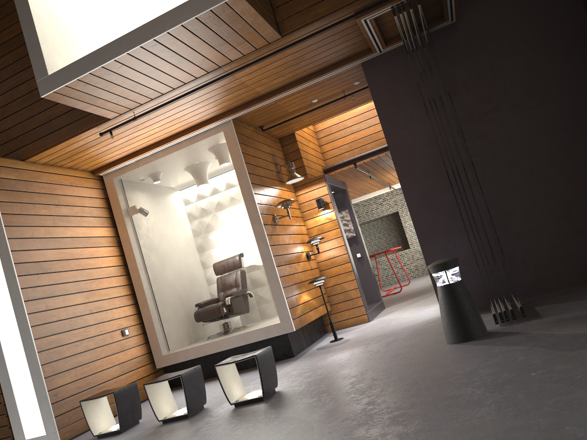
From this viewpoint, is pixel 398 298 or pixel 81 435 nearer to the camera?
pixel 81 435

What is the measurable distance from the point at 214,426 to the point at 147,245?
149 inches

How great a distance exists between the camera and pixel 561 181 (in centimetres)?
530

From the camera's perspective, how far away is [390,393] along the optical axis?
3275 mm

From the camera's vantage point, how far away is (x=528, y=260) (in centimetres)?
538

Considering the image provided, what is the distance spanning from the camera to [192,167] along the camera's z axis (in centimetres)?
744

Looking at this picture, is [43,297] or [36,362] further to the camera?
[43,297]

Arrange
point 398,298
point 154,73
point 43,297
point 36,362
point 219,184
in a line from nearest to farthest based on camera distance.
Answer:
point 154,73 → point 36,362 → point 43,297 → point 219,184 → point 398,298

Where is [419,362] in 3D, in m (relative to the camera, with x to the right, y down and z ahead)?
(0.97, 1.10, 3.92)

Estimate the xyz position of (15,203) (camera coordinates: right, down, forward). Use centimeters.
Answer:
(-297, -17, 550)

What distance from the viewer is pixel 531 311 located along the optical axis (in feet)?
15.1

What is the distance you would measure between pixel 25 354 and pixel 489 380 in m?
4.45

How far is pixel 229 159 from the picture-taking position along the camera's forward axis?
696cm

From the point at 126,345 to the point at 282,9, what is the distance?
14.1 feet

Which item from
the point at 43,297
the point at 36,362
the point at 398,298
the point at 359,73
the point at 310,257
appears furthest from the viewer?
the point at 398,298

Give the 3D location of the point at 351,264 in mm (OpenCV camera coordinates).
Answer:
(858, 665, 7614)

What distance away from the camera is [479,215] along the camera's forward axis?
445cm

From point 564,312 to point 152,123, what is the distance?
180 inches

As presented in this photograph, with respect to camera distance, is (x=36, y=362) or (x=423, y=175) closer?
(x=36, y=362)

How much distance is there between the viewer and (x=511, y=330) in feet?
13.4

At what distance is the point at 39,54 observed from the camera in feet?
14.9

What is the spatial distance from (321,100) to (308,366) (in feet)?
11.4

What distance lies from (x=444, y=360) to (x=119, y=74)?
3.62m
